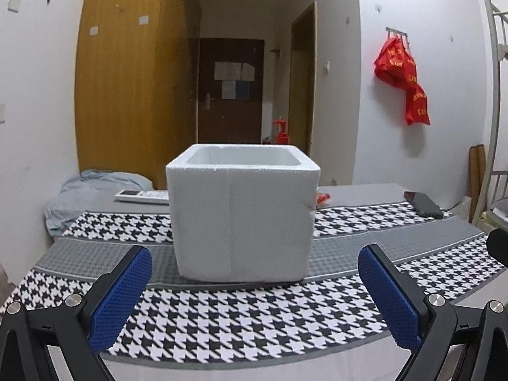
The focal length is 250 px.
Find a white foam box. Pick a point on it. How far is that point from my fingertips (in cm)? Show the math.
Where the fingertips would meet: at (254, 238), depth: about 13.1 cm
White foam box: at (242, 203), depth: about 28.3 cm
Forward = object depth - fingertip depth = 28.3 - 13.1 = 15.2 cm
Right of the fingertips: about -1.4 cm
Down from the fingertips: about -0.1 cm
Straight-line distance = sqrt(forward^2 + right^2 + down^2) = sqrt(15.2^2 + (-1.4)^2 + (-0.1)^2) = 15.3 cm
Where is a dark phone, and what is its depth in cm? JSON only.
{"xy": [422, 203], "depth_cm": 56.4}
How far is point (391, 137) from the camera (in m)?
1.521
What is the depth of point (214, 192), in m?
0.278
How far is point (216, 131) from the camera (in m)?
3.980
